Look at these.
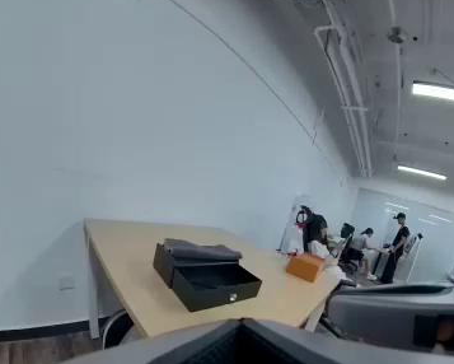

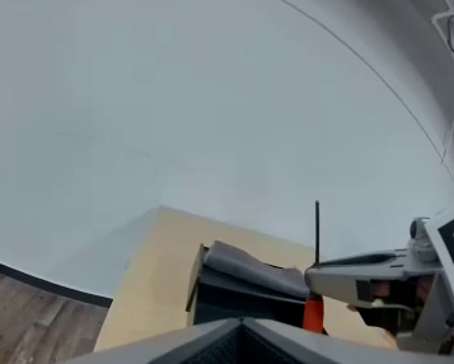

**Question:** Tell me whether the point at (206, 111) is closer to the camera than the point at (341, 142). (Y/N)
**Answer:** Y.

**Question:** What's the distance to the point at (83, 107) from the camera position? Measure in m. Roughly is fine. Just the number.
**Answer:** 0.82

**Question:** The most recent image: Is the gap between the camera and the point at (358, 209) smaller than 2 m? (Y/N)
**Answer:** Y.

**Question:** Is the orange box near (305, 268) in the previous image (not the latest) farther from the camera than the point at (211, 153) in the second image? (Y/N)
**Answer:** N.

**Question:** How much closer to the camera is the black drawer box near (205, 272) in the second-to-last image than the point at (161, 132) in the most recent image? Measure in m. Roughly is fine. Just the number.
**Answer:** 0.39

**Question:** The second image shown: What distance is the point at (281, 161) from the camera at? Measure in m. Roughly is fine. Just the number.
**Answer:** 1.06

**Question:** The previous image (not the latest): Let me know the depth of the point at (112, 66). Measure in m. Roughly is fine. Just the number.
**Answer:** 0.88

